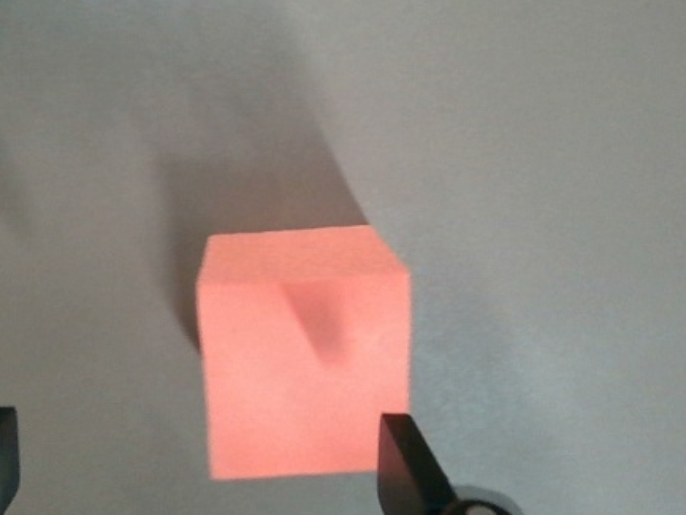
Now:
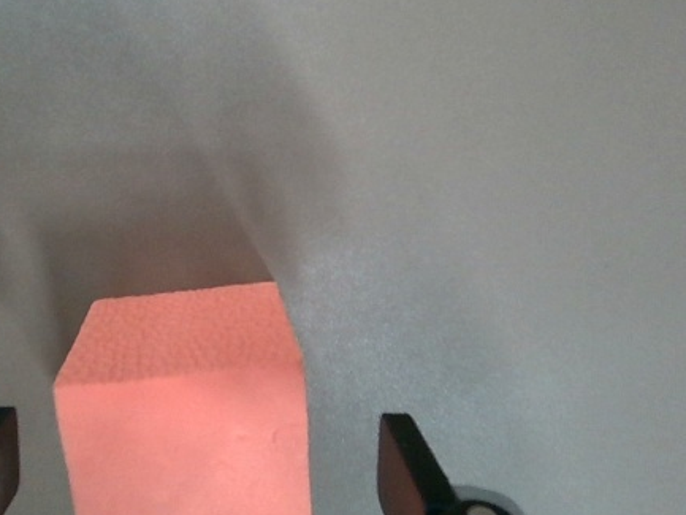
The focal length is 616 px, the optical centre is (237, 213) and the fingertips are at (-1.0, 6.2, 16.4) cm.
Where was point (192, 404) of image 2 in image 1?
[312, 307]
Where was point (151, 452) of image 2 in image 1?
[275, 347]
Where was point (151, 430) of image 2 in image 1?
[275, 328]
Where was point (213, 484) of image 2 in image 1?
[326, 379]
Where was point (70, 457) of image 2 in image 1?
[206, 348]
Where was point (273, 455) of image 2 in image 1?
[379, 356]
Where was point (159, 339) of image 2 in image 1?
[277, 259]
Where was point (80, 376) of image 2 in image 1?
[217, 279]
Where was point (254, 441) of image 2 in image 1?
[363, 343]
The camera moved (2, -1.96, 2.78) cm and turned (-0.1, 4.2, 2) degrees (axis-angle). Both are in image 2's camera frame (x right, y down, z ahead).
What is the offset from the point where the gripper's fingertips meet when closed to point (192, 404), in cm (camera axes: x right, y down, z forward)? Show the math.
In image 1: (312, 307)
Lens distortion: small
Without the rotation = (312, 307) rotated by (0.1, -4.2, -2) degrees = (270, 303)
Parallax in y = 303 - 404 = -101 px
Pixels from centre = 303 - 213 = 90 px
Depth = (focal length * move down - pixels from centre * move ahead) / parallax = (616 * (-1.96) - 90 * 2.78) / (-101) = (-1207.36 - 250.2) / (-101) = -1457.56 / (-101) = 14.4 cm
Right of the camera = (x - centre x) * depth / focal length = (192 - 237) * 14.4 / 616 = -1.1 cm
Down from the camera = (y - centre y) * depth / focal length = (404 - 213) * 14.4 / 616 = 4.5 cm
Offset = (right, down, depth) - fingertips = (-1.1, 4.5, 14.4) - (-1.0, 6.2, 16.4) = (-0.1, -1.7, -2.0) cm
Between the fingers? no
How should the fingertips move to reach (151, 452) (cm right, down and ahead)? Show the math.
In image 1: (275, 347)
Lens distortion: small
Without the rotation = (275, 347) rotated by (0.1, -4.2, -2) degrees = (234, 345)
Parallax in y = 345 - 452 = -107 px
Pixels from centre = 345 - 213 = 132 px
Depth = (focal length * move down - pixels from centre * move ahead) / parallax = (616 * (-1.96) - 132 * 2.78) / (-107) = (-1207.36 - 366.96) / (-107) = -1574.32 / (-107) = 14.7 cm
Right of the camera = (x - centre x) * depth / focal length = (151 - 237) * 14.7 / 616 = -2.1 cm
Down from the camera = (y - centre y) * depth / focal length = (452 - 213) * 14.7 / 616 = 5.7 cm
Offset = (right, down, depth) - fingertips = (-2.1, 5.7, 14.7) - (-1.0, 6.2, 16.4) = (-1.1, -0.5, -1.7) cm
Between the fingers? yes
